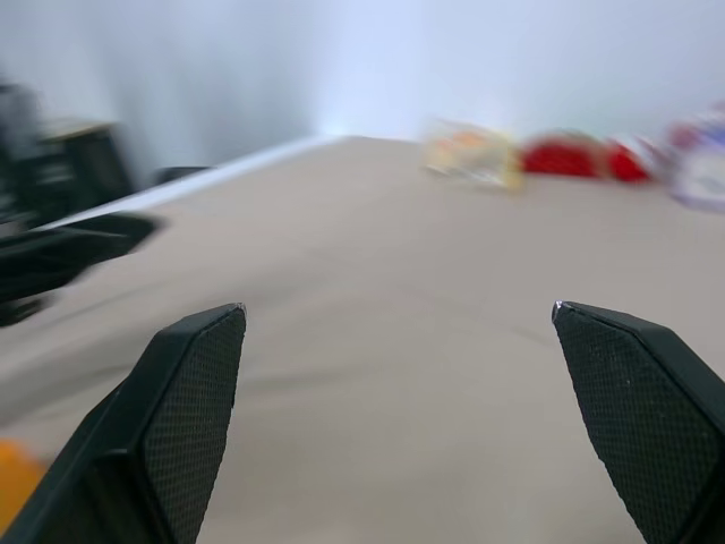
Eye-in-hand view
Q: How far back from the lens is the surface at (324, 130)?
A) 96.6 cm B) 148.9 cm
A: A)
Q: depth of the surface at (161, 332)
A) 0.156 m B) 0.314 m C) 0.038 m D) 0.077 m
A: D)
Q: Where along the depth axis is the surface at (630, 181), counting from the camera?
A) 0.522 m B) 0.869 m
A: A)
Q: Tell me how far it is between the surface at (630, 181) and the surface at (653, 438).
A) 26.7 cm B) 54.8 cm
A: B)
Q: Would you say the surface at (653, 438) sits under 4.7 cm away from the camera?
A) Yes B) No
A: B)
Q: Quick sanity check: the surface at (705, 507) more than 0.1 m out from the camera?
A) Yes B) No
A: B)
